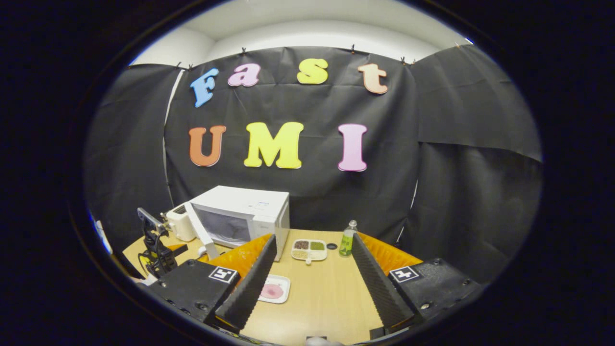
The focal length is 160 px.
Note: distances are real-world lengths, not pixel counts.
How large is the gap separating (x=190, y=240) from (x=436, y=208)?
1.355 m

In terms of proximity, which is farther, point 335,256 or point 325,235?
point 325,235

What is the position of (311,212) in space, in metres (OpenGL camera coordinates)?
(0.008, -0.260, -0.961)

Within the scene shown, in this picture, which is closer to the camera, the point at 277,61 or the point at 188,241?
the point at 188,241

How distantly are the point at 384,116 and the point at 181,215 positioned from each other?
1233 millimetres

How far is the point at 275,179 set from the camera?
927 mm

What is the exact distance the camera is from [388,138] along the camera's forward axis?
2.772ft

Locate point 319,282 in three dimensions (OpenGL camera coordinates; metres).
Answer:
(0.037, -0.452, -0.453)

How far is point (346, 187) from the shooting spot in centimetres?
92.1

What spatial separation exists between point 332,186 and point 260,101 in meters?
0.755

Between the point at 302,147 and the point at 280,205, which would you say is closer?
the point at 280,205

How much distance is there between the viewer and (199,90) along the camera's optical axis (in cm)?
70.8

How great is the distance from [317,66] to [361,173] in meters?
0.872

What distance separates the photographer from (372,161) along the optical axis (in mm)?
882

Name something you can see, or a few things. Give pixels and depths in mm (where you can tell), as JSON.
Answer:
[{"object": "bean dish", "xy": [309, 250], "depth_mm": 644}, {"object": "table", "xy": [326, 297]}, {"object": "bottle", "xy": [347, 239], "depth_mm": 581}]

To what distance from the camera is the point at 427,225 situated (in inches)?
27.78

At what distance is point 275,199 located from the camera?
2.308 feet

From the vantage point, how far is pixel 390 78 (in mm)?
751
